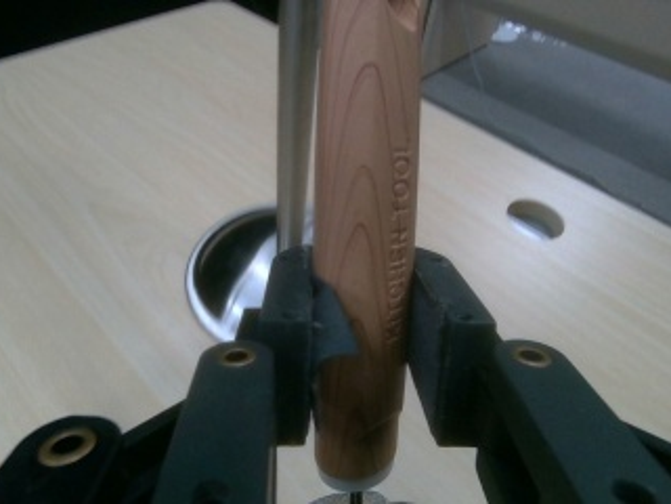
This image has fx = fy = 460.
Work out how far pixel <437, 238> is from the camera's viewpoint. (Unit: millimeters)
The depth is 374 mm.

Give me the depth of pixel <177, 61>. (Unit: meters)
Pixel <177, 61> sits about 0.52 m away.

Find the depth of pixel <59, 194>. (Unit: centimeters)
37 cm, roughly.

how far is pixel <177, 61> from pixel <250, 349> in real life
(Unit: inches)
Roughly 21 in.

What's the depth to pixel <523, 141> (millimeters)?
Close to 1884 mm.

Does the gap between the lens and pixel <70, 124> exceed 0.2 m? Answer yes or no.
yes

